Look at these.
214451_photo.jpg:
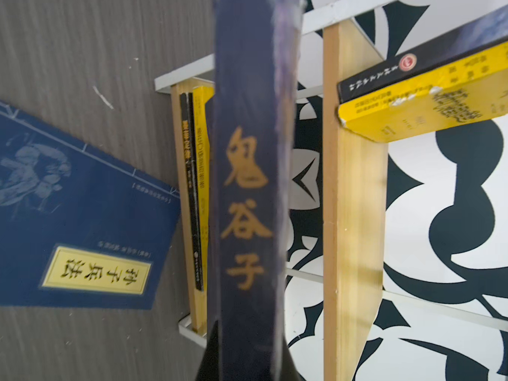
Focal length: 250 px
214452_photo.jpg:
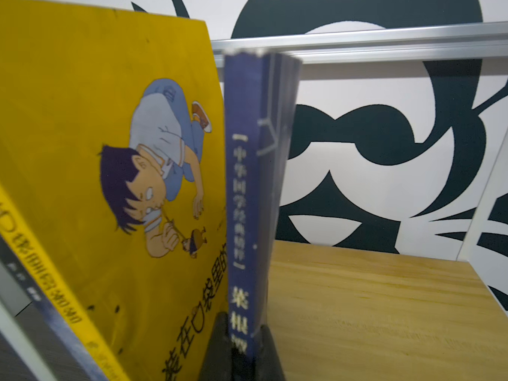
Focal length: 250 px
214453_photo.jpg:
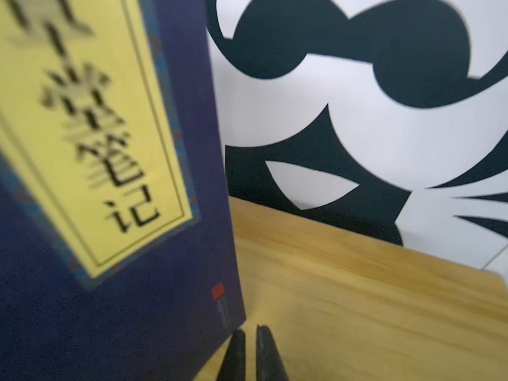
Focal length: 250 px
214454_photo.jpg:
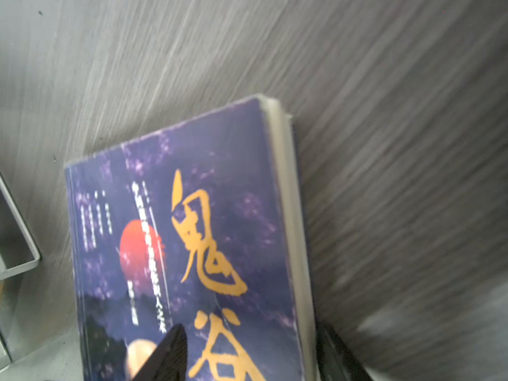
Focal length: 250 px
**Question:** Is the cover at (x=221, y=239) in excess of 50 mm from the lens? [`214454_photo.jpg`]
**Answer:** yes

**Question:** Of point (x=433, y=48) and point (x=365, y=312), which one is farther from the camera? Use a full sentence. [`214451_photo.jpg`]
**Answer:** Depth comparison of point (x=365, y=312) and point (x=433, y=48): the farther is point (x=365, y=312).

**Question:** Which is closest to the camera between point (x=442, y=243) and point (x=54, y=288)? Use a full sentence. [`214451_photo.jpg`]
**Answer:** Between point (x=442, y=243) and point (x=54, y=288), the one closer to the camera is point (x=54, y=288).

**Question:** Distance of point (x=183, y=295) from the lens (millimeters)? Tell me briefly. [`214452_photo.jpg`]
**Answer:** From the lens, point (x=183, y=295) is about 141 mm away.

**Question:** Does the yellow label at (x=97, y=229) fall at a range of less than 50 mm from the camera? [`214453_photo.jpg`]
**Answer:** no

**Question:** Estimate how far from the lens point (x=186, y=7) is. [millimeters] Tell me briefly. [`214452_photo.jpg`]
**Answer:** The picture puts point (x=186, y=7) at a depth of 330 mm.

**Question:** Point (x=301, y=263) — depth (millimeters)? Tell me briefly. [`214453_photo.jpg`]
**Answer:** Point (x=301, y=263) has a depth from the camera of 166 mm.

